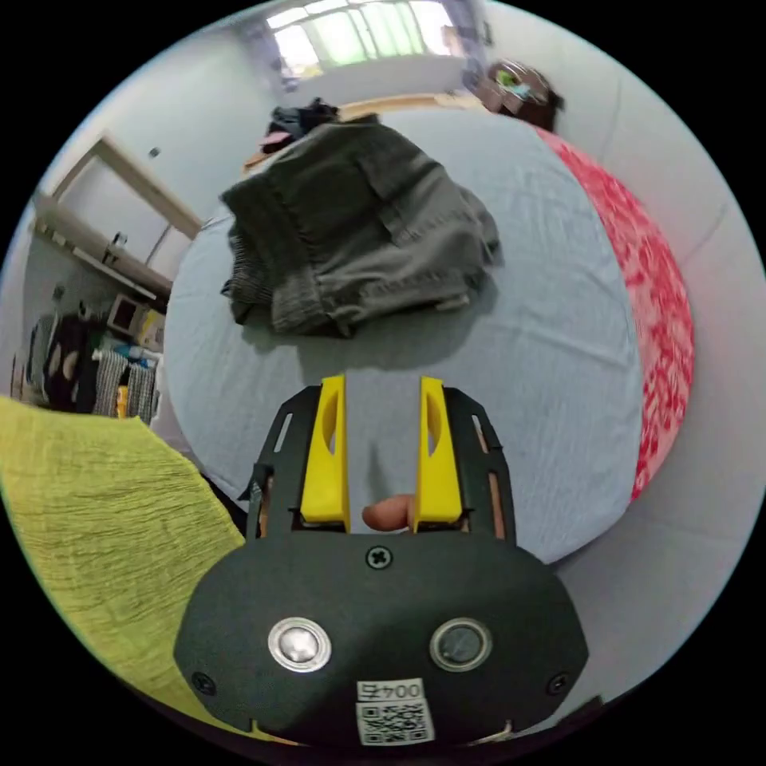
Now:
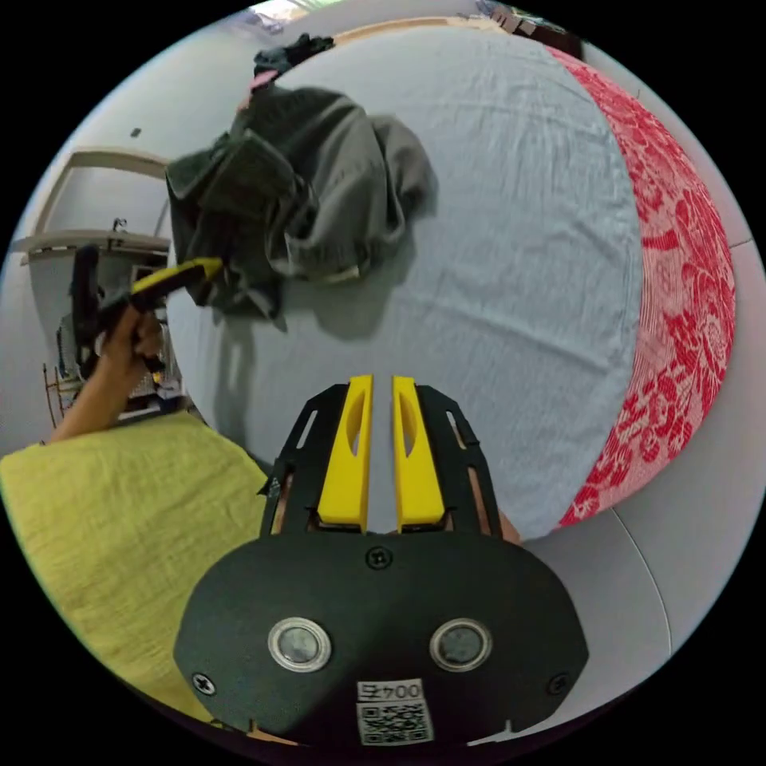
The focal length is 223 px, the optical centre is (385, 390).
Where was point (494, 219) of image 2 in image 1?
[544, 273]
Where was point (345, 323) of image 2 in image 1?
[443, 344]
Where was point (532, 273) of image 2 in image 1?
[574, 308]
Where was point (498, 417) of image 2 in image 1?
[578, 413]
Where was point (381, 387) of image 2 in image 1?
[486, 401]
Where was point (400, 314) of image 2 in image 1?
[495, 337]
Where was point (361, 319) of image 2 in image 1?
[460, 341]
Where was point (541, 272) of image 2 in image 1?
[579, 308]
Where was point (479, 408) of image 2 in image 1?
[564, 408]
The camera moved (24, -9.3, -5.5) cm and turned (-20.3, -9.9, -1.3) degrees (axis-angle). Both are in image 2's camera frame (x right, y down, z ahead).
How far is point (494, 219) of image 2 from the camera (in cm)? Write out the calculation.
In image 1: (544, 273)
Lens distortion: too large to triangulate
Depth ≈ 25.6 cm
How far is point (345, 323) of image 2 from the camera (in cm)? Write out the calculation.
In image 1: (443, 344)
Lens distortion: small
Corrected for the turn = (443, 344) rotated by (20.3, 9.9, 1.3) degrees = (503, 246)
Disparity in x = 503 − 345 = 158 px
Pixels from centre = 503 − 385 = 118 px
Depth = (focal length × move right − pixels from centre × move ahead) ÷ disparity = (223 × 24 − 118 × (-5.5)) ÷ 158 = (5352 − (-649)) ÷ 158 = 6001 ÷ 158 = 38.0 cm
